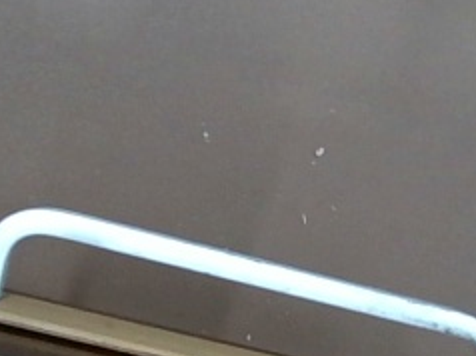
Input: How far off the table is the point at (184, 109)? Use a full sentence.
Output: Measured up from the table, the point at (184, 109) is at 0.0 cm.
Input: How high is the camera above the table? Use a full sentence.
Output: The lens's height over the table is 36.4 cm.
